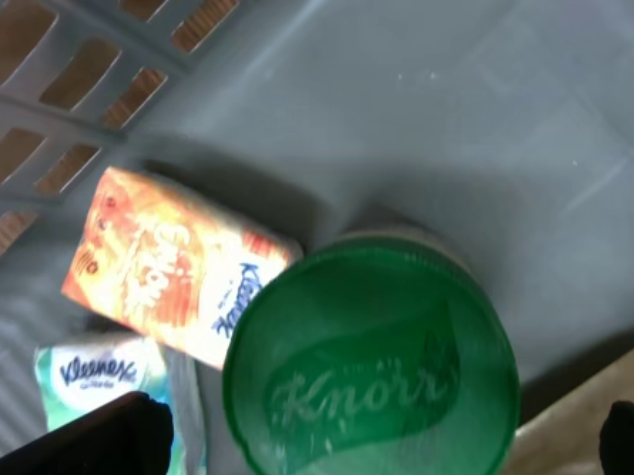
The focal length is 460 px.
TCP correction for the green-lidded jar at (x=371, y=374) ... Left by 0.1 centimetres, then up by 0.6 centimetres
fingertips to the green-lidded jar at (x=371, y=374) along approach axis ... 0.7 centimetres
